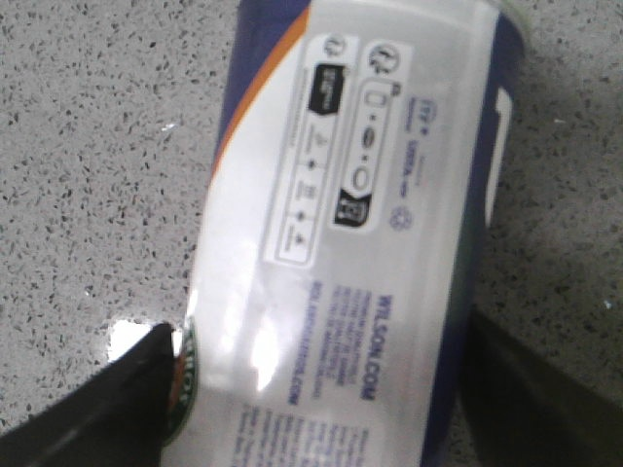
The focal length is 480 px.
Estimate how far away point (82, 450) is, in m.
0.070
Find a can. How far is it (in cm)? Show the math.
Pixel: (366, 107)
Edge pixels: (204, 211), (476, 259)
Apparent size = sqrt((476 - 204)**2 + (259 - 211)**2) = 276 px
True size ~ 5.8 cm
Distance from the camera = focal length * true size / apparent size = 480 * 5.8 / 276 = 10.1 cm
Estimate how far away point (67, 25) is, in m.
0.185
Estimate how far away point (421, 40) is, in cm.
9.4
